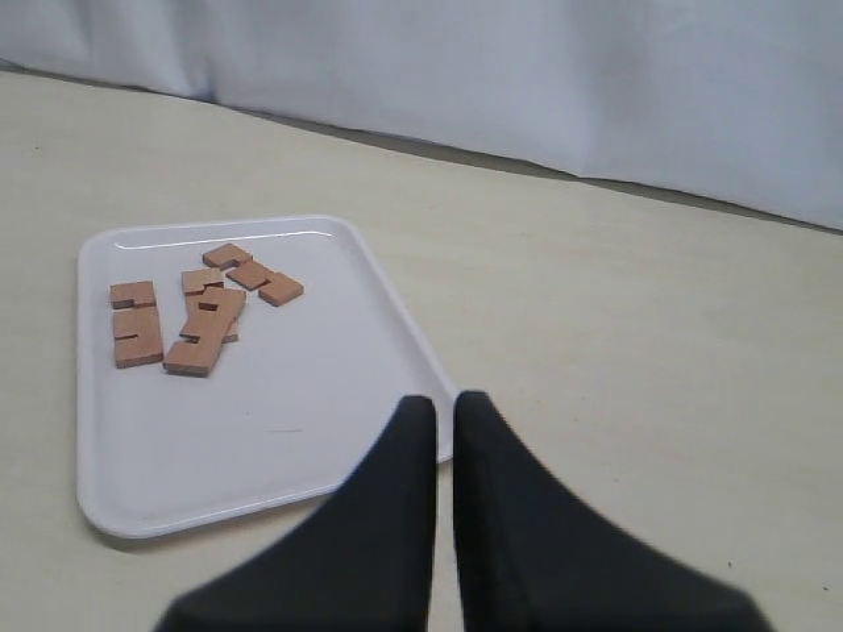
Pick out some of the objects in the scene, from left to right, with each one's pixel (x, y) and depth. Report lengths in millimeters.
- brown wooden block: [138, 294], 419 mm
- brown wooden block: [138, 341], 384 mm
- brown wooden block: [194, 282], 438 mm
- brown wooden block: [198, 357], 374 mm
- brown wooden block: [198, 319], 402 mm
- brown wooden block: [227, 256], 467 mm
- brown wooden block: [250, 275], 455 mm
- brown wooden block: [282, 289], 443 mm
- white plastic tray: [287, 410], 361 mm
- white curtain: [740, 102], 579 mm

